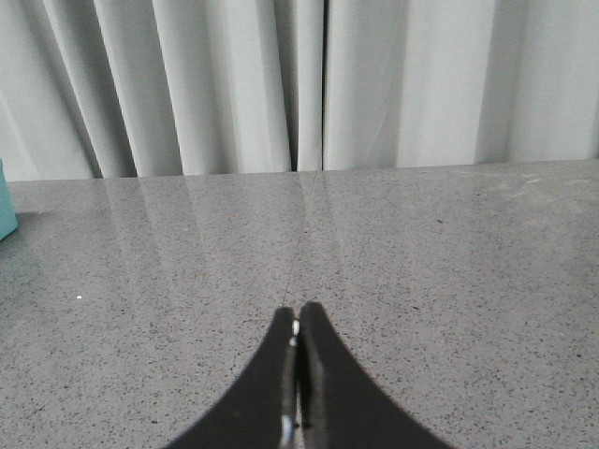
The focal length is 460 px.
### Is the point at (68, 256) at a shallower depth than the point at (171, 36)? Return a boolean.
True

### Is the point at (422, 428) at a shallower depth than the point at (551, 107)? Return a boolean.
True

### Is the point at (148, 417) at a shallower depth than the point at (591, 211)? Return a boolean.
True

